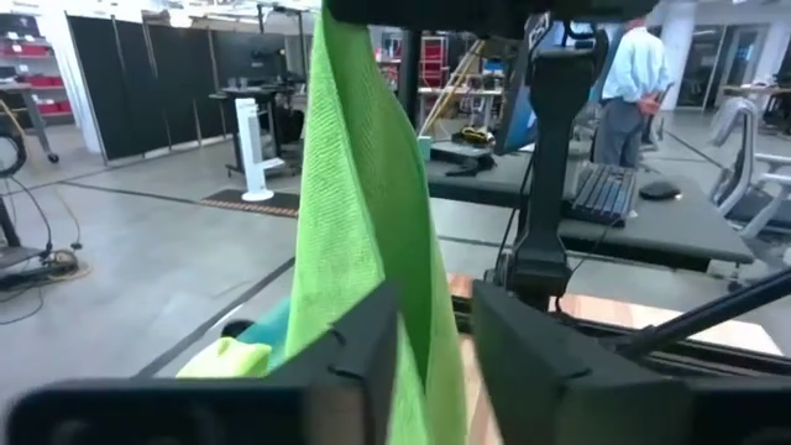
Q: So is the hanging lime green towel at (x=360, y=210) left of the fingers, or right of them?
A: Hmm, left.
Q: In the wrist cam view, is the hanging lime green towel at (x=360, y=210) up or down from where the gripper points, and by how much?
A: Go 1.2 cm up.
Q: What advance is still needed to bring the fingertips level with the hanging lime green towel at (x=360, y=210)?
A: I'd say 3.7 cm.
